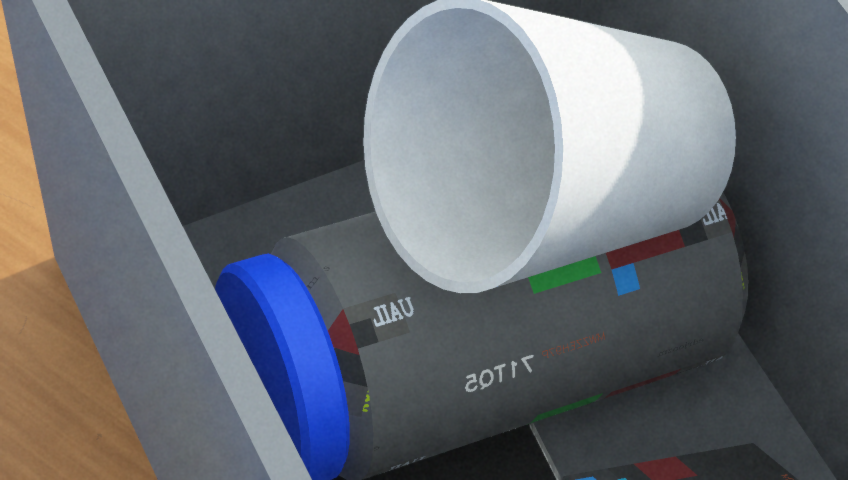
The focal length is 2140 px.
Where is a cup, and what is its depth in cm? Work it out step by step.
Position in the image: (497, 144)
Edge pixels: (367, 175), (711, 66)
Size in the image = √((711 − 367)² + (175 − 66)²) = 361 px
True size ≈ 10.1 cm
Distance from the camera = focal length × true size / size in the image = 2140 × 10.1 / 361 = 59.9 cm
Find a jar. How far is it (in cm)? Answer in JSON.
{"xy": [469, 359], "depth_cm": 60.7}
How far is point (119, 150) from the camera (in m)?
0.528
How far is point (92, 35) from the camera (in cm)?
62.9
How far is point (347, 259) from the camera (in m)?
0.607
